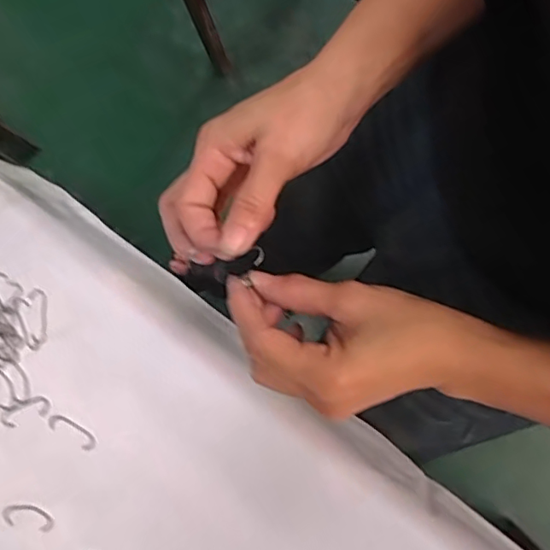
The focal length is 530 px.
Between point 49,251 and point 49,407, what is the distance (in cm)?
11.3

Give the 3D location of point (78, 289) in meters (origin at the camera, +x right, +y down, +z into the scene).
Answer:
(-0.143, 0.009, 0.409)

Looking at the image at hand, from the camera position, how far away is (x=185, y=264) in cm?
113.6

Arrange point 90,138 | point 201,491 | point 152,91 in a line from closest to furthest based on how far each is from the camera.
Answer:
1. point 201,491
2. point 152,91
3. point 90,138

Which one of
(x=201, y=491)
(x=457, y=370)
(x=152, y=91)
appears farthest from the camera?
(x=152, y=91)

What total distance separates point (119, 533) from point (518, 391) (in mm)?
278

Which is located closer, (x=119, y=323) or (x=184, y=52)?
(x=119, y=323)

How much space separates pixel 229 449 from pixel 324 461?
0.220ft

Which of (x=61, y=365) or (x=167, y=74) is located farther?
(x=167, y=74)

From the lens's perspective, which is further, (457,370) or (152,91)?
(152,91)

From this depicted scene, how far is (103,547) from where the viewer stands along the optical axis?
0.38 meters

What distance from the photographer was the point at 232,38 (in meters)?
1.26

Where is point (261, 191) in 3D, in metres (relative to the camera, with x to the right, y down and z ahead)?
(-0.006, -0.042, 0.265)

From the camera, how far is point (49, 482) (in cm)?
39.1

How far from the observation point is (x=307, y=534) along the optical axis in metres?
0.37

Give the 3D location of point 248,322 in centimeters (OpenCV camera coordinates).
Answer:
(-1.2, 2.3, 27.5)

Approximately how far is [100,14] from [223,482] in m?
1.47

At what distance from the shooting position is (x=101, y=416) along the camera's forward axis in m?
0.40

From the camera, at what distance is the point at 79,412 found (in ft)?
1.30

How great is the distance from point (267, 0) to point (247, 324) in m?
1.20

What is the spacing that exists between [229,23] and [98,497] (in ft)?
3.75

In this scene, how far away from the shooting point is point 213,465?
38.6cm

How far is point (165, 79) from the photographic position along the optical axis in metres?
1.24
